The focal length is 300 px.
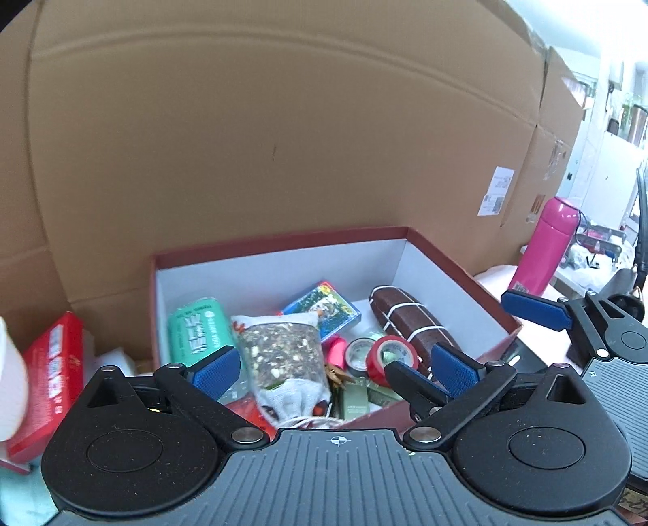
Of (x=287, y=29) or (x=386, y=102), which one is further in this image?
(x=386, y=102)

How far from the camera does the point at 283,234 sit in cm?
29.4

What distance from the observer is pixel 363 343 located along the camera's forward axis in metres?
0.303

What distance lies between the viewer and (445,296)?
1.062 ft

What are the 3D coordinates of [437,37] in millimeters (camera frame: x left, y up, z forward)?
(-110, 254, 237)

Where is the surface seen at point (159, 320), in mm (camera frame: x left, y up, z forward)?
(130, -35, 197)

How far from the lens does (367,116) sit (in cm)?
26.2

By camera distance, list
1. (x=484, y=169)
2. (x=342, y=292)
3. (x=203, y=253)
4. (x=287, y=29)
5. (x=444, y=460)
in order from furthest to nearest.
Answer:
1. (x=484, y=169)
2. (x=342, y=292)
3. (x=203, y=253)
4. (x=287, y=29)
5. (x=444, y=460)

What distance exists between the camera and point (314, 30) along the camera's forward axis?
189mm

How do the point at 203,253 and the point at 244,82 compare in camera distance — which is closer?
the point at 244,82

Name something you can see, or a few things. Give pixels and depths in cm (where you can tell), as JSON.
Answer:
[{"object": "pink bottle", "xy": [545, 247], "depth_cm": 38.6}, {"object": "red box", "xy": [284, 243], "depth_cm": 29.5}, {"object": "red carton", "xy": [51, 378]}]

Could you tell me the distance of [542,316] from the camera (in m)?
0.167

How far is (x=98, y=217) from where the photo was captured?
0.616ft

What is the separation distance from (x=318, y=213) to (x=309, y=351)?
0.450 feet

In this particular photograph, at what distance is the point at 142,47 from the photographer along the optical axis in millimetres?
135

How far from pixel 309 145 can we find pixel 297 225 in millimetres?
81

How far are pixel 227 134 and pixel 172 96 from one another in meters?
0.056

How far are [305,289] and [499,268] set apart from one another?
1.622 feet
